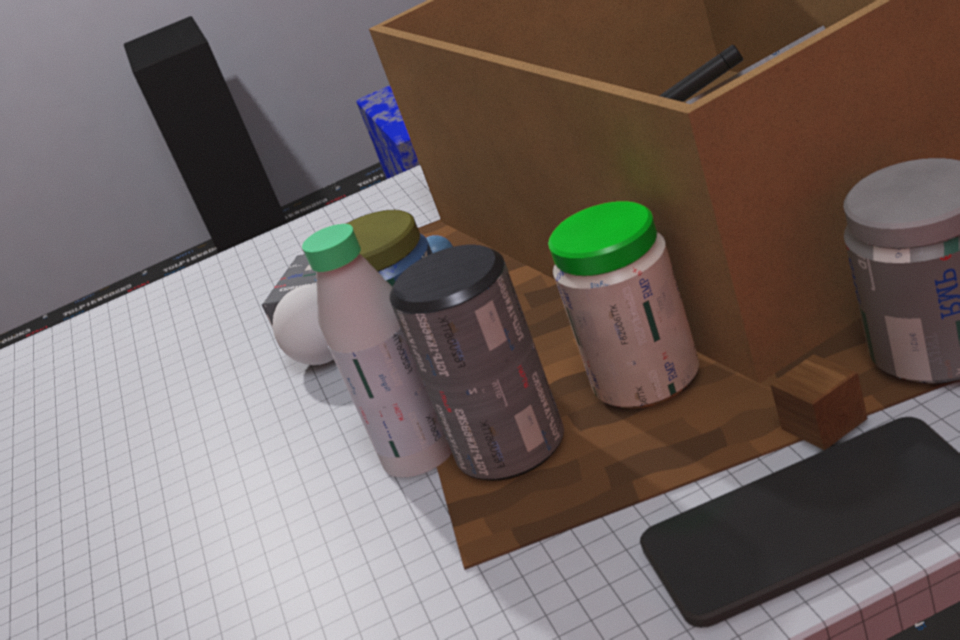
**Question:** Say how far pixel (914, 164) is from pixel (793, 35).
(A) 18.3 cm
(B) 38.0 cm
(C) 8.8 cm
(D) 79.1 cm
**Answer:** (B) 38.0 cm

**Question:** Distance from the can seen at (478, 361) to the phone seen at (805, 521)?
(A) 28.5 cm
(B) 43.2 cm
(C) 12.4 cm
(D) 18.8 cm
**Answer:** (D) 18.8 cm

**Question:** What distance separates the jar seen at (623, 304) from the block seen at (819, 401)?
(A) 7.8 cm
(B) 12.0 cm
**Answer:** (B) 12.0 cm

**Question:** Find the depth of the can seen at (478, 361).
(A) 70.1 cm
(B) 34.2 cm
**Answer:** (A) 70.1 cm

